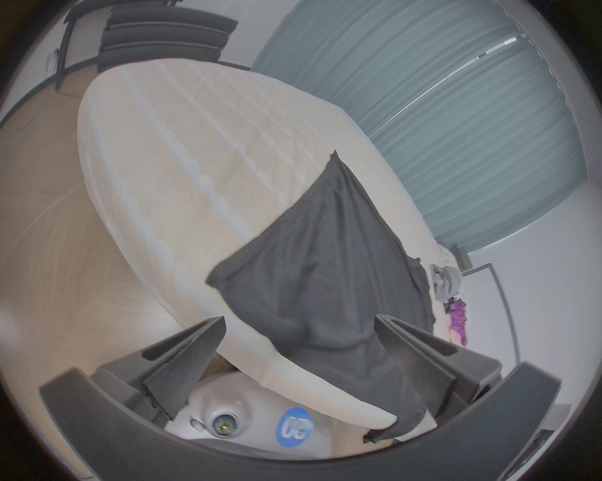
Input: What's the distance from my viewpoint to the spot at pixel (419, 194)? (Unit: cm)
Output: 138.7 centimetres
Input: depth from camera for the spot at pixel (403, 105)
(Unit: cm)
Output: 100.3 centimetres
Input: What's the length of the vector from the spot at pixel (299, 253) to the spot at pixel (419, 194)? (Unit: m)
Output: 1.763 metres
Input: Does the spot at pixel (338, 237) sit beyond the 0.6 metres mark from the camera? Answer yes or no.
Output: no
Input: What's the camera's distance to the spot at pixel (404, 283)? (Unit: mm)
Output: 349 millimetres
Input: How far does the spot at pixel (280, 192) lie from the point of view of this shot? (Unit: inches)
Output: 8.6 inches
